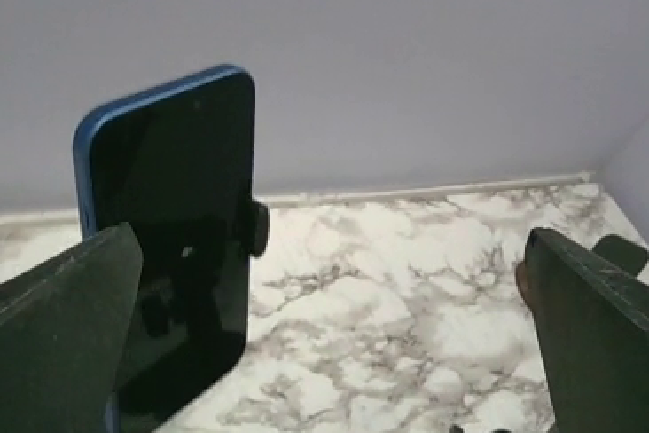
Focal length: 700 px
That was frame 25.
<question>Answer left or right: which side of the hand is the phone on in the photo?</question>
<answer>left</answer>
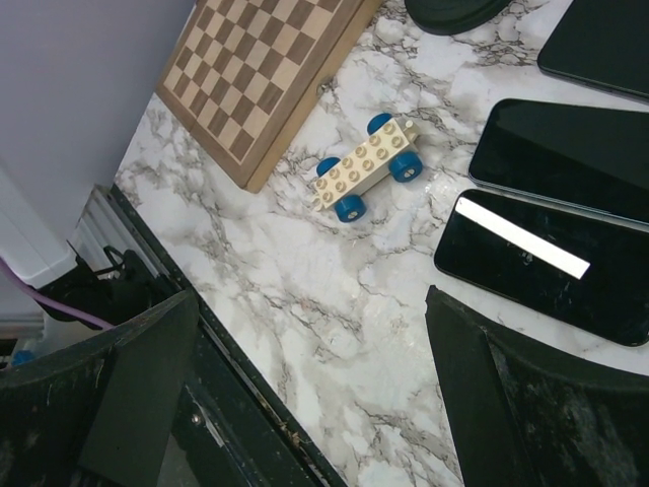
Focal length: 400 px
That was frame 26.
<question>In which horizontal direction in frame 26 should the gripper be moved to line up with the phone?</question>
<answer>right</answer>
